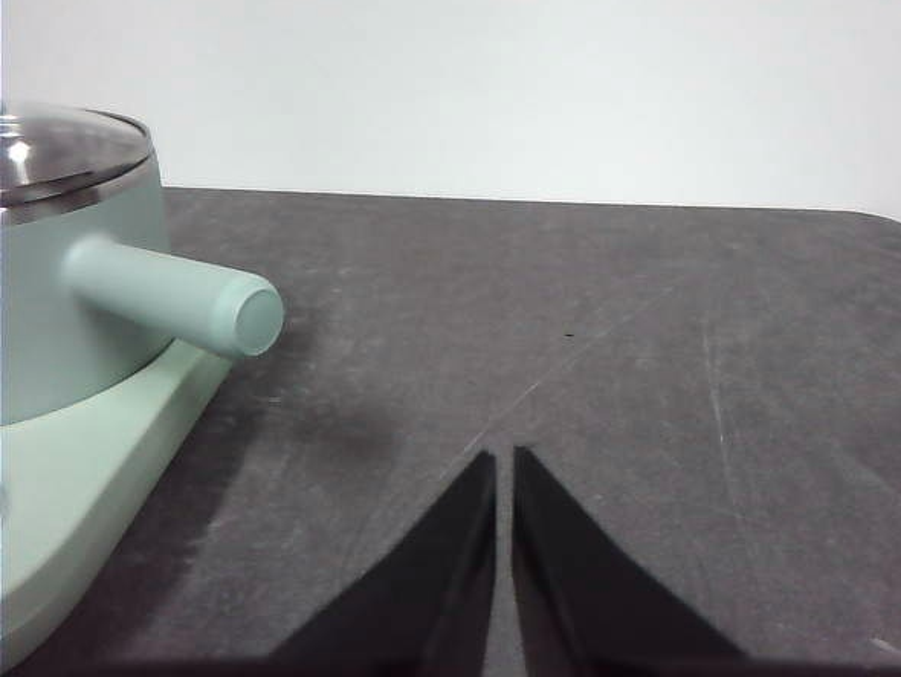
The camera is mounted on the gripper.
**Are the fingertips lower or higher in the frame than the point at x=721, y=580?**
Higher.

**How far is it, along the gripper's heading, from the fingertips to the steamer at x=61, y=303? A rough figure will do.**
Around 144 mm.

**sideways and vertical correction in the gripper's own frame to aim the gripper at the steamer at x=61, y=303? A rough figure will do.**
169 mm to the left, 22 mm down.

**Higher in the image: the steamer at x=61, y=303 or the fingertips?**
The steamer at x=61, y=303.

